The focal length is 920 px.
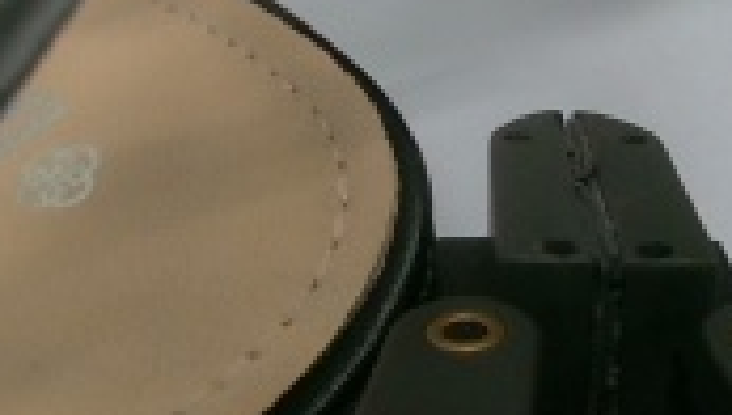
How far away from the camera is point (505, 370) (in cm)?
7.0

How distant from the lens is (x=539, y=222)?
87 mm

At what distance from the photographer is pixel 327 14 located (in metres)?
0.155

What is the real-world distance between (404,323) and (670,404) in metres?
0.026

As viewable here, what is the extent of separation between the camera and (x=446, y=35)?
149mm

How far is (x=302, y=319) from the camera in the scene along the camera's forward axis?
0.087 m

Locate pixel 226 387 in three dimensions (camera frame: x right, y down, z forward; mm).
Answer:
(-12, 15, 81)

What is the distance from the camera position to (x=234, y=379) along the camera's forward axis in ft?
0.266

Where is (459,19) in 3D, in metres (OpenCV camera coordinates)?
(0.016, -0.031, 0.150)

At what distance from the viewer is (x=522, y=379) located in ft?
0.225

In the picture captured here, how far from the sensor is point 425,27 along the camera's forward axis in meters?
0.150

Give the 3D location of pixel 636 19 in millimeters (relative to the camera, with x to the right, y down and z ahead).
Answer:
(44, -31, 145)

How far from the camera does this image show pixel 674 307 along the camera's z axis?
0.261ft
